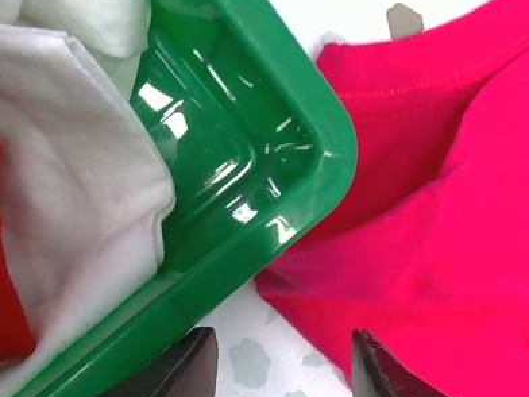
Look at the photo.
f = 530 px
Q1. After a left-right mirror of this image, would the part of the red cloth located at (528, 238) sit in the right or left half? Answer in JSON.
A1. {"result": "left"}

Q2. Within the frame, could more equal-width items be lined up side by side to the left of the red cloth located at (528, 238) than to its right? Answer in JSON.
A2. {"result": "yes"}

